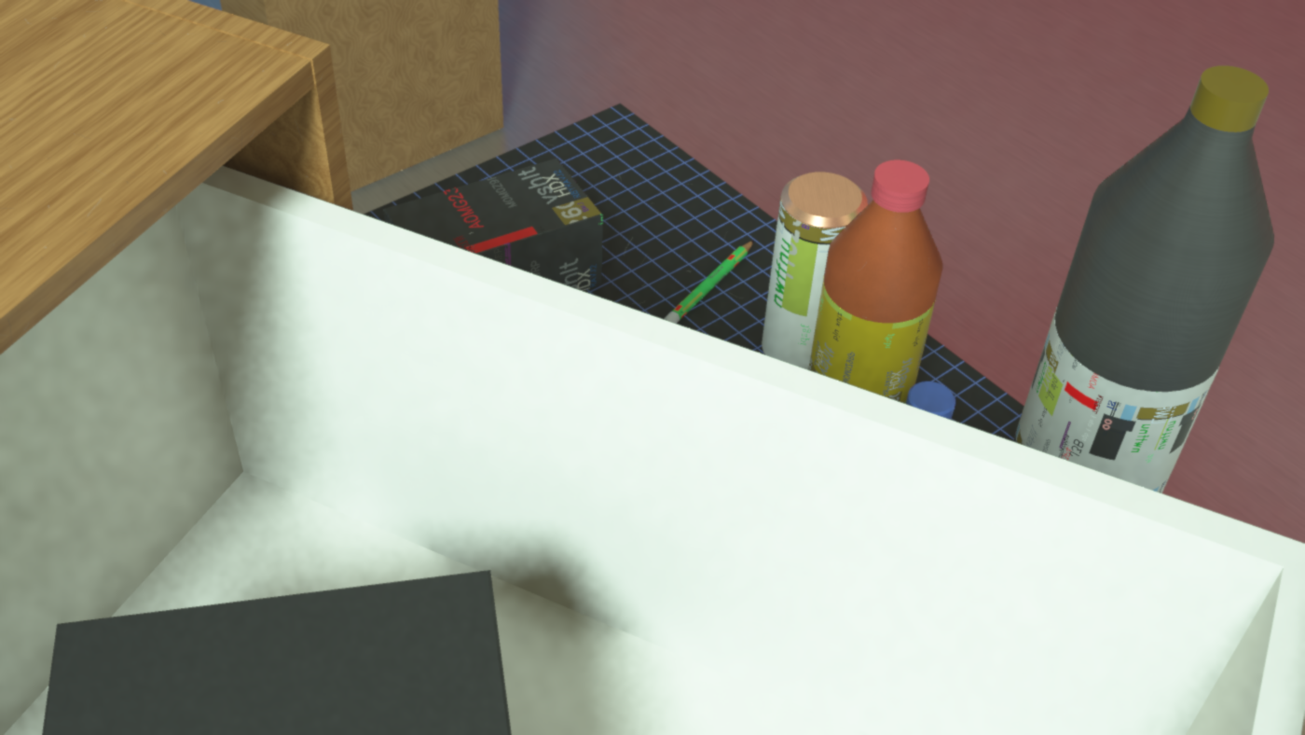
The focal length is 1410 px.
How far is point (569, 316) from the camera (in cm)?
32.5
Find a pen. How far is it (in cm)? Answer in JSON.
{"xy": [708, 284], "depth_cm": 98.8}
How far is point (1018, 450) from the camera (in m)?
0.299
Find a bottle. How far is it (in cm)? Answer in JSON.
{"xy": [1156, 291], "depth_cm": 67.7}
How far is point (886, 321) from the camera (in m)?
0.803
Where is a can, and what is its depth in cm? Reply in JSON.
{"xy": [804, 259], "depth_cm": 86.4}
